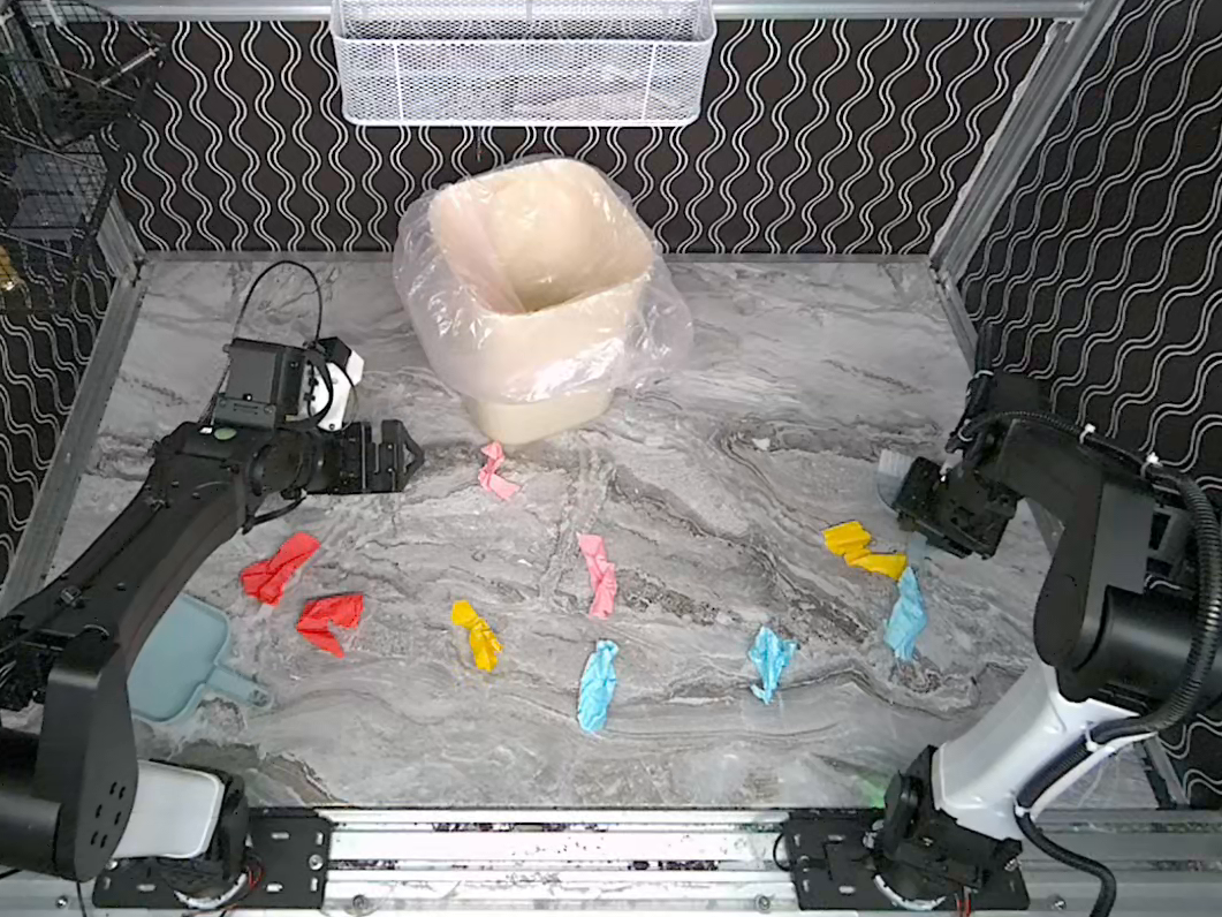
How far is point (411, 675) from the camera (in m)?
0.87
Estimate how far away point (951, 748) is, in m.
0.66
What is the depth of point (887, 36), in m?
1.00
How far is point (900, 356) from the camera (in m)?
1.13
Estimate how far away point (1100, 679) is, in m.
0.51
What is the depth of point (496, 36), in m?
0.60
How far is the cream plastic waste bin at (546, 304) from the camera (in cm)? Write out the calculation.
Edge pixels: (446, 304), (646, 304)
Physical span ≈ 20.0 cm
Span in pixels = 646 - 446 = 200 px
Focal length ≈ 860 px
Depth = focal length * physical span / span in pixels = 860 * 20.0 / 200 = 86.0 cm
